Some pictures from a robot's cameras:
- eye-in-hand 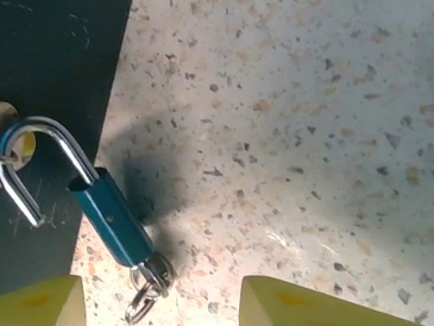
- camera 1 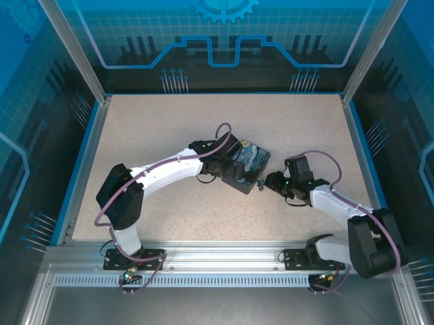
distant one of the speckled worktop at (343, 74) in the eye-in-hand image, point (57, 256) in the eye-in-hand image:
point (57, 256) in the eye-in-hand image
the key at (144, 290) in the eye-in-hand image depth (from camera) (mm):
134
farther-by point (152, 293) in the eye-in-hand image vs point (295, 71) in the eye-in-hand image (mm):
21
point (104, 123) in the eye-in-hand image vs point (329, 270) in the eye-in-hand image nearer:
point (329, 270) in the eye-in-hand image
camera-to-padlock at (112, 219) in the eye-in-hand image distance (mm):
118
